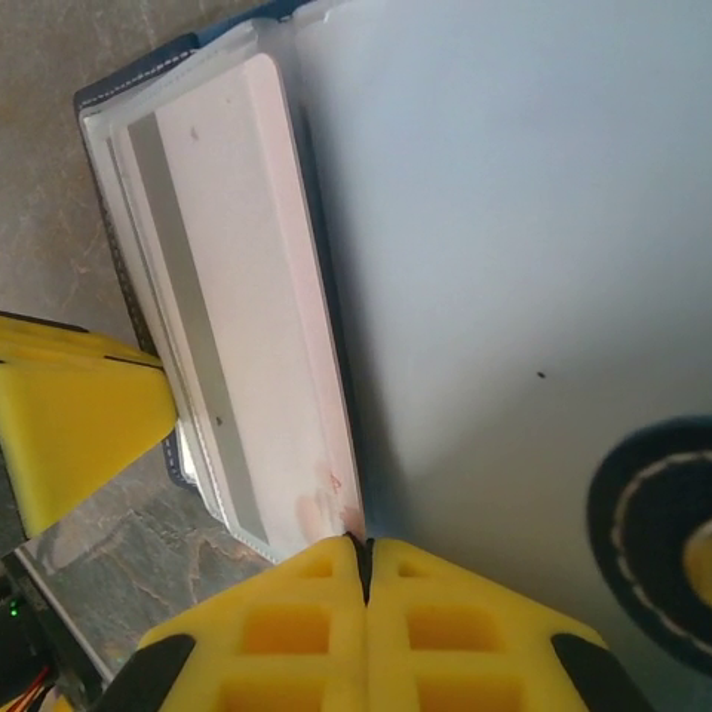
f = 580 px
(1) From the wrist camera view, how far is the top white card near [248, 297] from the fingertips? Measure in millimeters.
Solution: 49mm from the fingertips.
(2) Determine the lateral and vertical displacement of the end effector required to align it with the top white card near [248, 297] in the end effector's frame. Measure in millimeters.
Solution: Move the gripper 21mm left and 37mm up.
